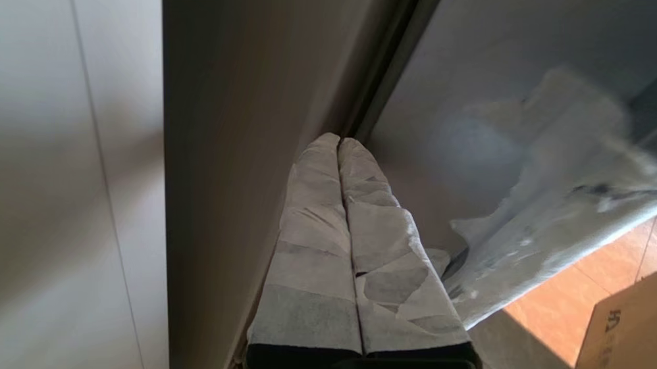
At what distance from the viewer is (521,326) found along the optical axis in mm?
1414

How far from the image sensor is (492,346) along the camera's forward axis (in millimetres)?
1354

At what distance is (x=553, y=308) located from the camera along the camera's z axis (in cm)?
146.9

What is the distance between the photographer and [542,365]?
1.347 m
